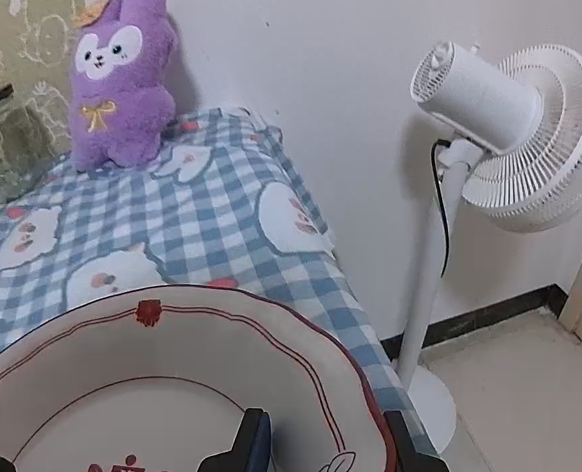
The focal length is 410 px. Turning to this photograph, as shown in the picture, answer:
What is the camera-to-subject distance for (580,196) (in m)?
0.403

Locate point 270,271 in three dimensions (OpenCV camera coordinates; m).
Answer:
(-0.013, 0.022, 0.260)

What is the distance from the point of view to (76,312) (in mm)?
162

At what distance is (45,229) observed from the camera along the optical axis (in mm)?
356

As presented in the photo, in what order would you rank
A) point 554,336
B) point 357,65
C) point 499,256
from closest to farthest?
point 357,65
point 499,256
point 554,336

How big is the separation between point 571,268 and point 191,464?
1.215 metres

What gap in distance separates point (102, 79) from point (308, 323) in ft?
1.294

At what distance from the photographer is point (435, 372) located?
0.980 metres

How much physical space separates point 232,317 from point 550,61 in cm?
54.9

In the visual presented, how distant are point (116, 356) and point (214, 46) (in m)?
0.471

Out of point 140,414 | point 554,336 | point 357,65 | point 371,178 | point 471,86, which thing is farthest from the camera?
point 554,336

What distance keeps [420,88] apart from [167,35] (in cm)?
30.9

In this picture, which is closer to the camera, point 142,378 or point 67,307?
point 142,378

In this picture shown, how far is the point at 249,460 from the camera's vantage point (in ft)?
0.278

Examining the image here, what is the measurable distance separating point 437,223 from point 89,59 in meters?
0.507

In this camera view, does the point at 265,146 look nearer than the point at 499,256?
Yes

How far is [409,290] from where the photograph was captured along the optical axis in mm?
881

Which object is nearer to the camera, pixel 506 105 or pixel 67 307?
pixel 67 307

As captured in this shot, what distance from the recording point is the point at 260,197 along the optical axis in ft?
1.080

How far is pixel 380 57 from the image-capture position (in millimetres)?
578

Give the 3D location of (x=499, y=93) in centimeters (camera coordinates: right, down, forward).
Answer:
(24.5, -18.5, 43.6)

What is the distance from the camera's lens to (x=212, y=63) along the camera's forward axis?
523 mm

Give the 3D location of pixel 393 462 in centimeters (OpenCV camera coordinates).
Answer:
(2.3, 5.2, 8.2)
